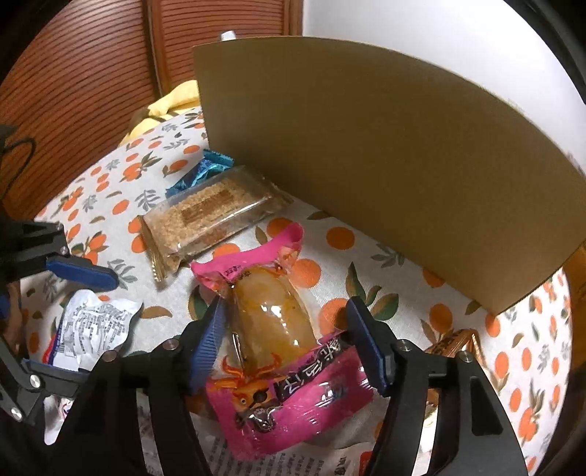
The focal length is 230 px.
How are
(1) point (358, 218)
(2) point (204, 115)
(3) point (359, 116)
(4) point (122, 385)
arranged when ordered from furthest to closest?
1. (2) point (204, 115)
2. (1) point (358, 218)
3. (3) point (359, 116)
4. (4) point (122, 385)

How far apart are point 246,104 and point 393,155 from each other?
107 mm

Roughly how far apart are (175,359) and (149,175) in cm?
21.6

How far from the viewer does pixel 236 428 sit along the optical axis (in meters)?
0.071

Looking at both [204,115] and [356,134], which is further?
[204,115]

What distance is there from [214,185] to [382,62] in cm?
13.9

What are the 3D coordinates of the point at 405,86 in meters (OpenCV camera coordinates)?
(0.053, -0.069, 0.072)

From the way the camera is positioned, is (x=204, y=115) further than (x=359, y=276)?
Yes

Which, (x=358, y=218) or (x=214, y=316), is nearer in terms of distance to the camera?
(x=214, y=316)

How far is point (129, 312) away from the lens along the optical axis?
11.5 centimetres

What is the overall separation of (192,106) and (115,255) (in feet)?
1.821

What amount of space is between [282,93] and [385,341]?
141 mm

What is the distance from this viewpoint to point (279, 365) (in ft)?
0.275

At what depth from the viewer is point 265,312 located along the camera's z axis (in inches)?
3.54

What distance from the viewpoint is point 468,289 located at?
0.398 ft

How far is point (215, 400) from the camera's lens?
79 mm

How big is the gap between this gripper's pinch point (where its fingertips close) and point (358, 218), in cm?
7.7

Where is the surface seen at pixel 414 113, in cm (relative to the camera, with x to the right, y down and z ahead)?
(5.8, -5.9, 7.9)

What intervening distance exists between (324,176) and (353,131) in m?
0.043

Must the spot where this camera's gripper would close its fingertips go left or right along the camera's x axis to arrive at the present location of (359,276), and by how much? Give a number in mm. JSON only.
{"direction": "right", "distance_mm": 45}

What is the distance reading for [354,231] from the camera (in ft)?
0.528

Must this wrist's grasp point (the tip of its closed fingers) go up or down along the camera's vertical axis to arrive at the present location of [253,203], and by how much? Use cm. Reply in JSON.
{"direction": "up", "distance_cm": 6.3}

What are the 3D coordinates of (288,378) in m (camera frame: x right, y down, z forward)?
(0.000, 0.057, 0.083)

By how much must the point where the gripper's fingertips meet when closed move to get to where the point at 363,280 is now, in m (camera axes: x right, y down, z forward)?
(0.048, -0.012, 0.008)

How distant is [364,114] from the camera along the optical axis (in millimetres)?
97

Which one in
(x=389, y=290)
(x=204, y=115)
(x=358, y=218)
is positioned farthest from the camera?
(x=204, y=115)

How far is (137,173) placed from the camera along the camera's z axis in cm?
21.2
